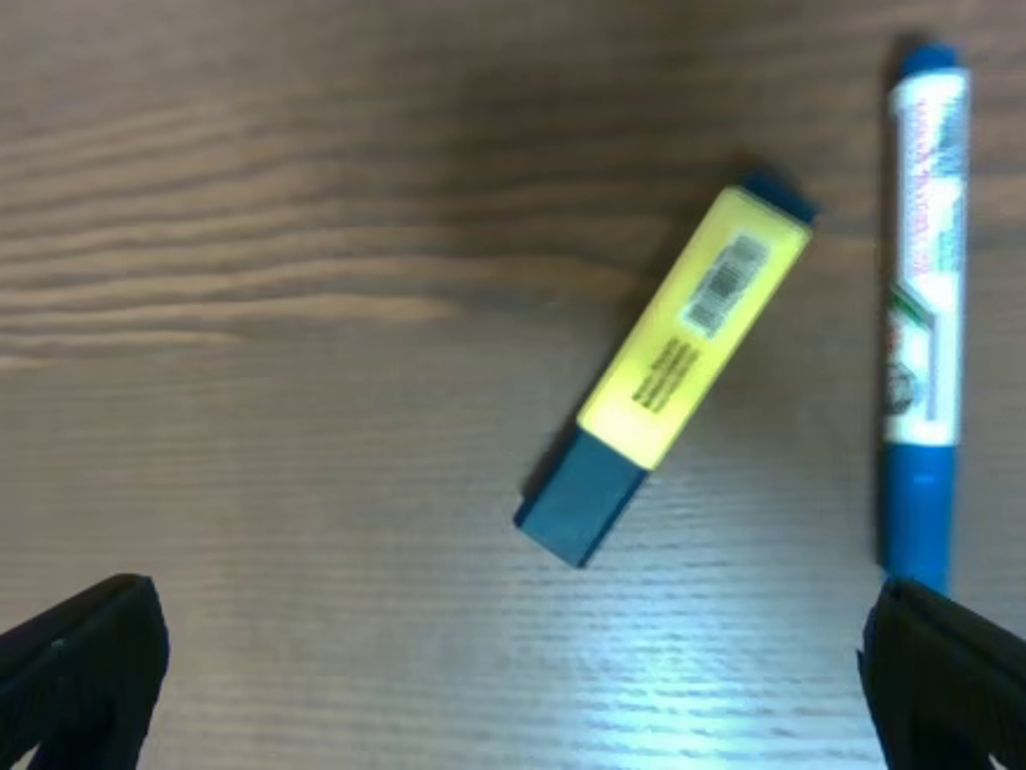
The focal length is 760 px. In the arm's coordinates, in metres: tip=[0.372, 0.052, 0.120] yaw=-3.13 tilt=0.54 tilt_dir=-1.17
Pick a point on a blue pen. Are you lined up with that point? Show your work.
Blue pen: pixel (931, 94)
Where the gripper would land: (597, 491)
Offset right in the picture ~ 0.084 m
Offset up in the picture ~ 0.102 m
Picture right, in the arm's axes = (cos(yaw), sin(yaw)) = (cos(-3.13), sin(-3.13)) = (-1.000, -0.012)
Picture up, in the arm's axes = (-sin(yaw), cos(yaw)) = (0.012, -1.000)
Move = offset right * picture right + offset up * picture up = 0.084 * (-1.000, -0.012) + 0.102 * (0.012, -1.000) = (-0.083, -0.103) m
New position = tip + move = (0.372, 0.052) + (-0.083, -0.103) = (0.289, -0.051) m
Distance to move = sqrt((-0.083)**2 + (-0.103)**2) = 0.132 m
Lined up (within 0.02 m)? 0.132 >= 0.02, so no
